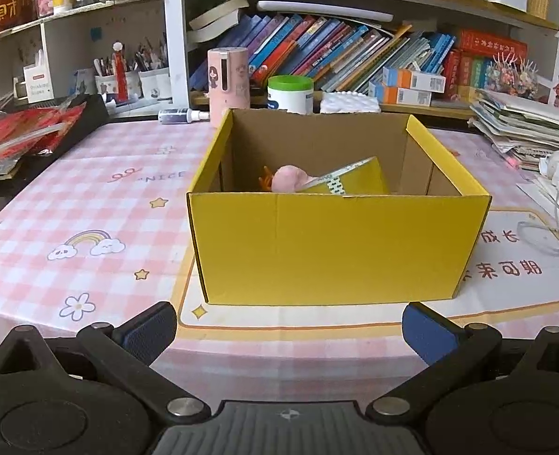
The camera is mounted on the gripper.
Which is further into the scene, the pink toy @ [289, 178] or the pink cylinder @ [229, 86]?
A. the pink toy B. the pink cylinder

B

If you stretched a string from the small bottle @ [183, 115] straight to the open yellow cardboard box @ [338, 248], how long would it be?
A. 58.6 centimeters B. 120.3 centimeters C. 28.5 centimeters D. 246.9 centimeters

A

Work out which of the yellow tape roll @ [347, 182] and the surface at [278, 124] is closer to the camera.
A. the surface at [278, 124] B. the yellow tape roll @ [347, 182]

B

which one is more distant the small bottle @ [183, 115] or the surface at [259, 327]
A. the small bottle @ [183, 115] B. the surface at [259, 327]

A

Estimate depth: the open yellow cardboard box @ [338, 248].
A. 48.3 centimeters B. 83.9 centimeters C. 16.0 centimeters D. 27.8 centimeters

D

What is the true 3D distance from the yellow tape roll @ [347, 182] to the green-lidded tub @ [291, 94]?
A. 83.8 centimeters B. 19.4 centimeters C. 40.3 centimeters

C

